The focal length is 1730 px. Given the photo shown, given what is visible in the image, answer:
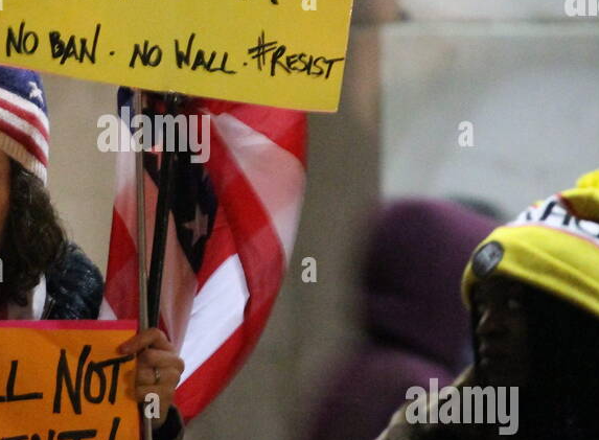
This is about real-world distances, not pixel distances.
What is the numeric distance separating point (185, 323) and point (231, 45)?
0.62 metres

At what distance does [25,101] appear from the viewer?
302 cm

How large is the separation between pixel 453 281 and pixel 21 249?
230 cm

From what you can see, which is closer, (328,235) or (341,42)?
(341,42)

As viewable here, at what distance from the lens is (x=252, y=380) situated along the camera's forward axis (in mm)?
5280

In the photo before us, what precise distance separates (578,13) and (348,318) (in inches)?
45.1

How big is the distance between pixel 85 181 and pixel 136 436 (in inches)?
97.0

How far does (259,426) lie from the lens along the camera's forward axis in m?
5.26

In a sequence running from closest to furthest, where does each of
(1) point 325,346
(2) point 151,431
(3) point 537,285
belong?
(2) point 151,431, (3) point 537,285, (1) point 325,346

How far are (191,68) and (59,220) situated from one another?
0.42m

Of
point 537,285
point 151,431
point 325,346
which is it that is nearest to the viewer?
point 151,431

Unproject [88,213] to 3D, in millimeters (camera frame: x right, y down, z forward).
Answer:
(-639, -19, 5223)

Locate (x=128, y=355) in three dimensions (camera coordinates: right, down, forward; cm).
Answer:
(-28, 22, 283)

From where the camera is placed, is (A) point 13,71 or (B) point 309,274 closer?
(A) point 13,71

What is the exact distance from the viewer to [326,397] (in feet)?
17.0

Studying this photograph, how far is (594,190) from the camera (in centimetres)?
427

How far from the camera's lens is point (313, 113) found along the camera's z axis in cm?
520

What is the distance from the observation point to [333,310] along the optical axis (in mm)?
5209

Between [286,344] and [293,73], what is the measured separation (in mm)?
2445

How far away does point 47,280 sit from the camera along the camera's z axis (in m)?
3.02

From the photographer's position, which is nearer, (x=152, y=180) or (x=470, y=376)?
(x=152, y=180)

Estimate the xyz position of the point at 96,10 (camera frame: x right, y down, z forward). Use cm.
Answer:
(-33, -34, 280)

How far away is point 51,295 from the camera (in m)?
3.01
